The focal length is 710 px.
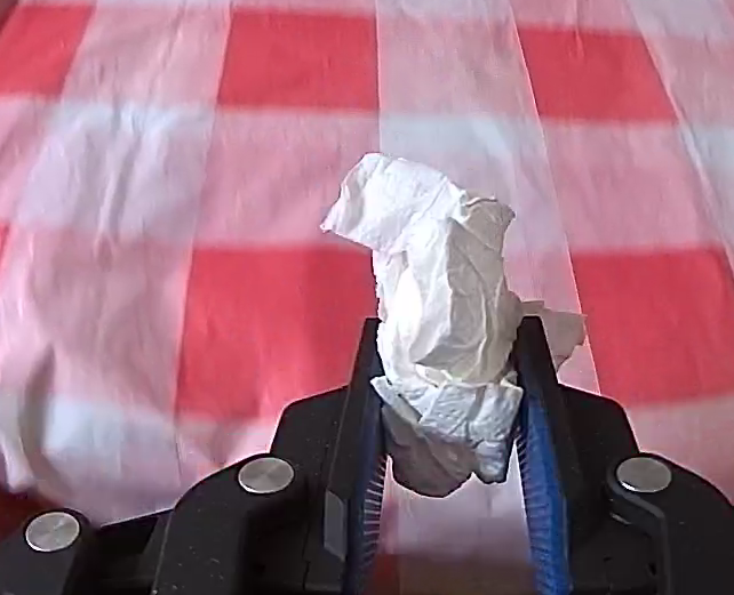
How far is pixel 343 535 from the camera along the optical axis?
0.078 m

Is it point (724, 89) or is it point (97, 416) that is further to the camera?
point (724, 89)

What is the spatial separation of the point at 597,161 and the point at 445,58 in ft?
0.223

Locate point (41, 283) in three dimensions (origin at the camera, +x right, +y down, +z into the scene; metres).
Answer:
(-0.091, -0.001, 0.183)

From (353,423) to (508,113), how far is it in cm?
16.7

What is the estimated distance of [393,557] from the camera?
18.4 centimetres

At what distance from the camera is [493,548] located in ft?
0.584

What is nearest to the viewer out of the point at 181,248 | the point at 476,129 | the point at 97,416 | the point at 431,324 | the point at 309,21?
the point at 431,324

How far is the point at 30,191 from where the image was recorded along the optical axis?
0.654 ft

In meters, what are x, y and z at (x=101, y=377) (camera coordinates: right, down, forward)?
(-0.068, 0.022, 0.172)

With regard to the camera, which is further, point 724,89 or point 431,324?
point 724,89

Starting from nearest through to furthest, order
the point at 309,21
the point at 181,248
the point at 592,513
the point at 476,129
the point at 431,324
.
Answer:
1. the point at 592,513
2. the point at 431,324
3. the point at 181,248
4. the point at 476,129
5. the point at 309,21

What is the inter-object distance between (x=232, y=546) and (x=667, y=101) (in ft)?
0.774

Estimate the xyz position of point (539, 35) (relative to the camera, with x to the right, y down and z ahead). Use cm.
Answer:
(6.7, -10.2, 25.6)

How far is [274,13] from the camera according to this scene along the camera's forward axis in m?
0.251

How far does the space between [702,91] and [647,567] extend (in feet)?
0.763

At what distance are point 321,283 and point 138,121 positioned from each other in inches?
3.36

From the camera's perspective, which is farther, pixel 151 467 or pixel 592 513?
pixel 151 467

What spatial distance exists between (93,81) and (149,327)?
100 mm

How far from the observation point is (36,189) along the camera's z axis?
20.0 cm

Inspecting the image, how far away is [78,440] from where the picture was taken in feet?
0.554

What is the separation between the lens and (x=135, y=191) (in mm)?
205

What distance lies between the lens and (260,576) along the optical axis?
2.87 inches
